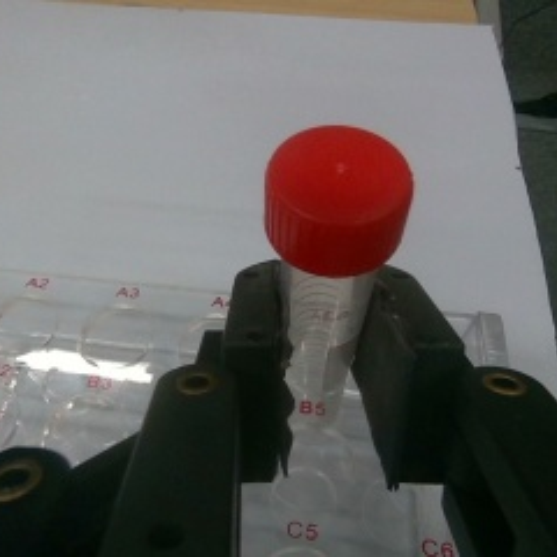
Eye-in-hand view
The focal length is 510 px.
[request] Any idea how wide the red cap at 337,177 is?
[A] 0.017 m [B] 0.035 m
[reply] A
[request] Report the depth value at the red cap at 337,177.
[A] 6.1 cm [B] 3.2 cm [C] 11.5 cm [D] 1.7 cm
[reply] A
